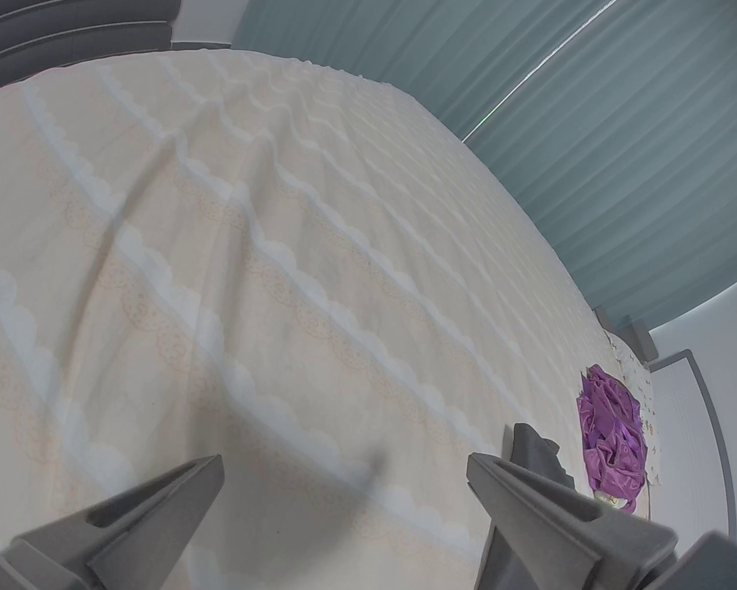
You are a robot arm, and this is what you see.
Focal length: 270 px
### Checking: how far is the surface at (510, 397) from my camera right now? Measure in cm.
It's roughly 24.9 centimetres from the lens.

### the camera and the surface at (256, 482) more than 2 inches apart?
Yes

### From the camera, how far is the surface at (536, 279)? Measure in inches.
The camera is 22.1 inches from the surface at (536, 279).

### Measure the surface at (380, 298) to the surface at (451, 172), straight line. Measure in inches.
It's about 19.2 inches.

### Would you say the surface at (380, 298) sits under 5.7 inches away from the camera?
No

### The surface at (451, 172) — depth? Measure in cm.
The surface at (451, 172) sits about 56.5 centimetres away.

